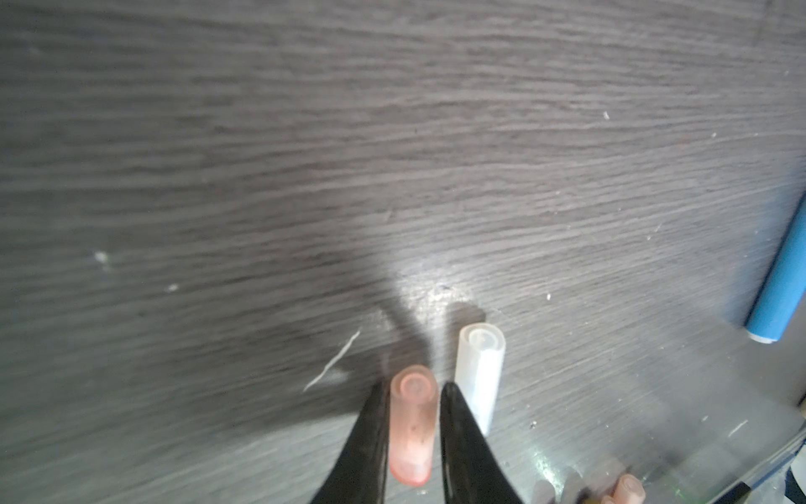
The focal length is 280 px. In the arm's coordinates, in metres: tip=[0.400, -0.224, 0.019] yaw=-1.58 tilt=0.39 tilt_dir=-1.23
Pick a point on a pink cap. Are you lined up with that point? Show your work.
Pink cap: at (412, 436)
Where the gripper would land: (410, 403)
Offset right in the picture ~ -0.001 m
Offset up in the picture ~ -0.006 m
Picture right, in the arm's axes = (cos(yaw), sin(yaw)) = (cos(-1.58), sin(-1.58)) = (-0.009, -1.000)
Picture up, in the arm's axes = (-sin(yaw), cos(yaw)) = (1.000, -0.009)
Move = offset right * picture right + offset up * picture up = -0.001 * (-0.009, -1.000) + (-0.006) * (1.000, -0.009) = (-0.006, 0.001) m
Goal = tip + move = (0.400, -0.224) + (-0.006, 0.001) = (0.394, -0.223) m
Distance to move = sqrt((-0.006)**2 + 0.001**2) = 0.006 m
Lined up (within 0.02 m)? 0.006 < 0.02, so yes
